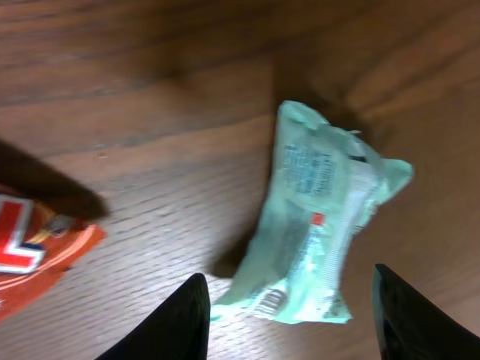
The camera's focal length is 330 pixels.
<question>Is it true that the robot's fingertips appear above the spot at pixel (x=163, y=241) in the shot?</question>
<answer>No</answer>
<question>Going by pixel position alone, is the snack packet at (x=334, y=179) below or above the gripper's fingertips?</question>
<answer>Above</answer>
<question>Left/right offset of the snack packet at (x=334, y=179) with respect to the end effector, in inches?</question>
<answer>Right 1 inch</answer>
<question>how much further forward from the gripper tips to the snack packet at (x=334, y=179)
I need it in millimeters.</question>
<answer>Approximately 59 millimeters</answer>
